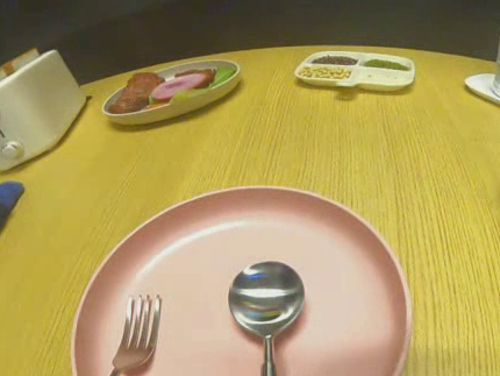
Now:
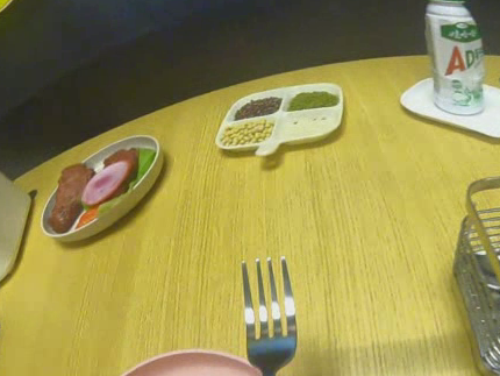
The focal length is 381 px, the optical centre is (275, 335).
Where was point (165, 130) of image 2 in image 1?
[243, 62]
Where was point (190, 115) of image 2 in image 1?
[268, 57]
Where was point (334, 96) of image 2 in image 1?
[406, 66]
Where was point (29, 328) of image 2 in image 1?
[58, 194]
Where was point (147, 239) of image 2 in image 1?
[213, 130]
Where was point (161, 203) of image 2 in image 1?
[231, 107]
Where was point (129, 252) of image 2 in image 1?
[191, 138]
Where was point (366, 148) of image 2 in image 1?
[431, 104]
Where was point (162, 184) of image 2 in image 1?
[235, 94]
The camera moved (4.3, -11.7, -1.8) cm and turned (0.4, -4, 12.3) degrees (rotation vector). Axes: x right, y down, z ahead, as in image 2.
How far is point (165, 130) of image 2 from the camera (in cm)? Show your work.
Match in image 1: (243, 62)
Lens distortion: too large to triangulate
Depth by eye ≈ 50.4 cm
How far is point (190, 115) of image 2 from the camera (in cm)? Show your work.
Match in image 1: (268, 57)
Lens distortion: too large to triangulate
Depth by eye ≈ 50.7 cm
